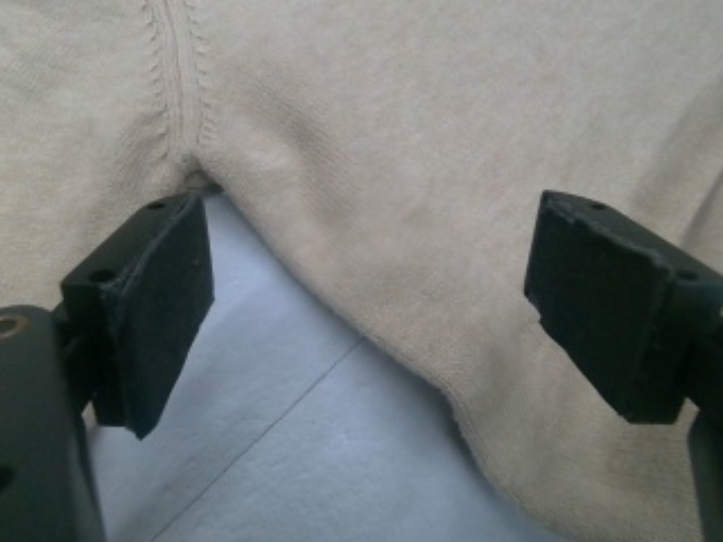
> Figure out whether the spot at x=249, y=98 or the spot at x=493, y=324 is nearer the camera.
Going with the spot at x=493, y=324.
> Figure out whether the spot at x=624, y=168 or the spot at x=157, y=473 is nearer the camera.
Going with the spot at x=157, y=473.
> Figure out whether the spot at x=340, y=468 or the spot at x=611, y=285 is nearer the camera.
Going with the spot at x=611, y=285.
